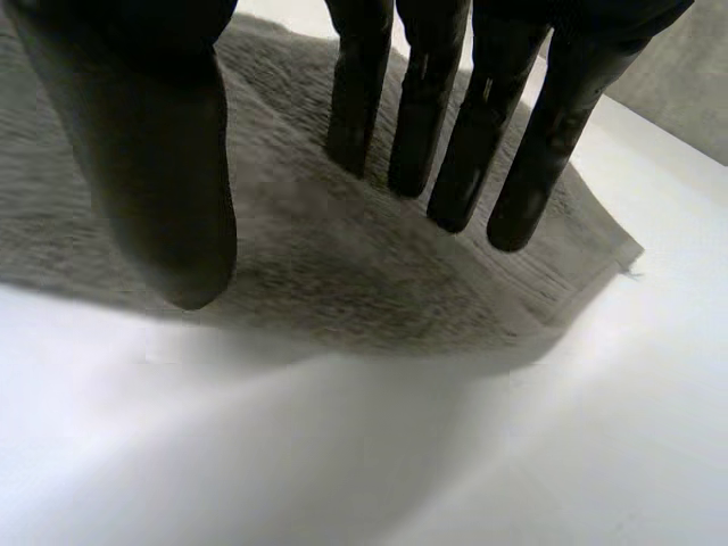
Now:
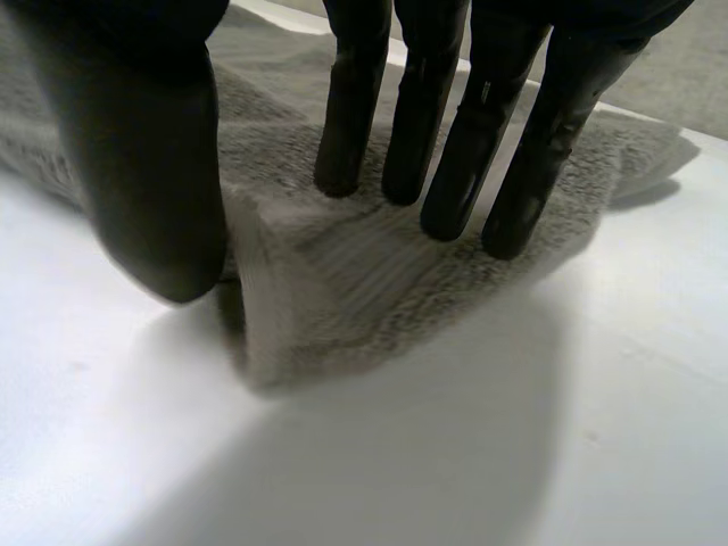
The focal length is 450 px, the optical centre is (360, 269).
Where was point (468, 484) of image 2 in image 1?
out of view
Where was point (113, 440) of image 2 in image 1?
out of view
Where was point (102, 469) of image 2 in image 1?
out of view
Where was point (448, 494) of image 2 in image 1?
out of view
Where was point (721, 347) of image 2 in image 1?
out of view
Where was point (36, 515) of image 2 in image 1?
out of view
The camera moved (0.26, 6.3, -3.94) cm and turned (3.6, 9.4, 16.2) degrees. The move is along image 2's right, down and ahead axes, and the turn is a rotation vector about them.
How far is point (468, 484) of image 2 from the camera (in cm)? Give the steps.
In image 1: out of view, so can't triangulate
Depth ≈ 9.9 cm
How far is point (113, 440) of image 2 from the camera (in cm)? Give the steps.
In image 1: out of view, so can't triangulate
Depth ≈ 9.5 cm
